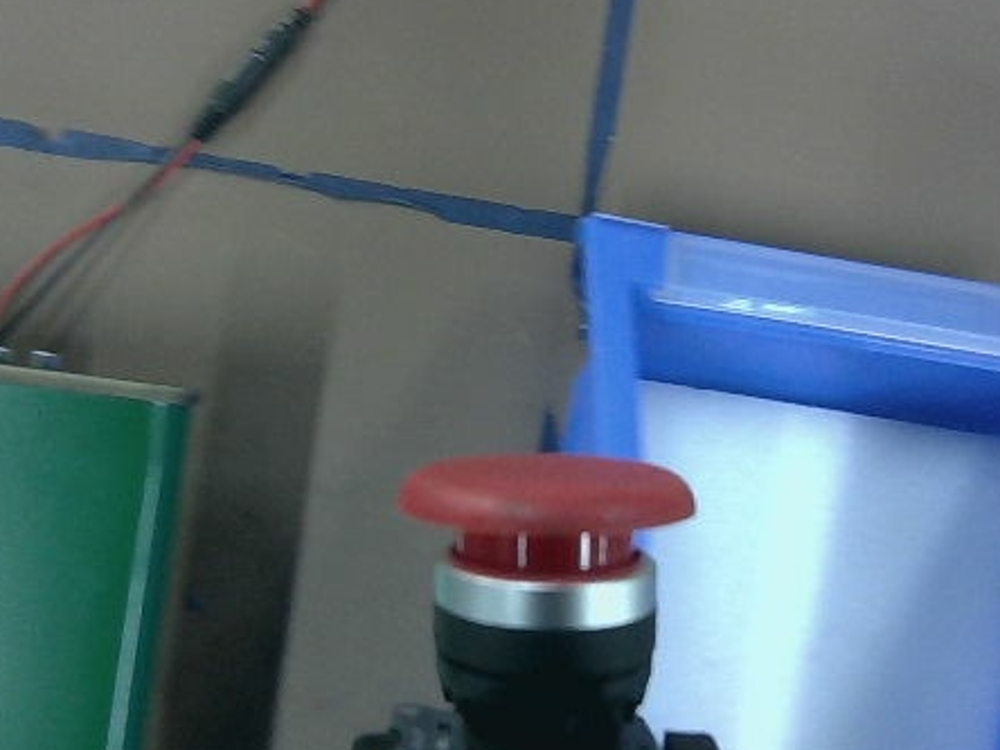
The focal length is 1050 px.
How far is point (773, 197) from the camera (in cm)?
40.3
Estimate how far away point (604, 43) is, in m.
0.395
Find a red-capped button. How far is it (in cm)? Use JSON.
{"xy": [546, 516], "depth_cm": 13.8}
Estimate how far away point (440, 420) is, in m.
0.395
